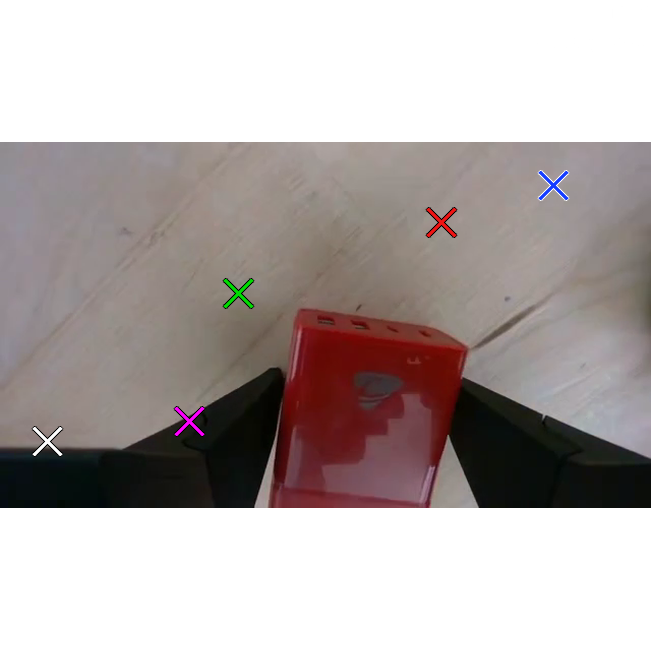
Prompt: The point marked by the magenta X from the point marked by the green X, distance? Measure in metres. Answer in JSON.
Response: {"answer_m": 0.04}

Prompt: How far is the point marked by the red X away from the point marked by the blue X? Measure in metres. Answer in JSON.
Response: {"answer_m": 0.03}

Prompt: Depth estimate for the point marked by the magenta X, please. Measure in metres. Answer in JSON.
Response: {"answer_m": 0.07}

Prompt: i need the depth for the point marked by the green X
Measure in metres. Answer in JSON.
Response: {"answer_m": 0.10}

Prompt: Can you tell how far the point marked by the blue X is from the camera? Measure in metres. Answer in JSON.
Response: {"answer_m": 0.10}

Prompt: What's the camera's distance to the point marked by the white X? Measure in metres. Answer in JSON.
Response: {"answer_m": 0.11}

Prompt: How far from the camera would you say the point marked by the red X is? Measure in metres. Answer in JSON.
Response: {"answer_m": 0.10}

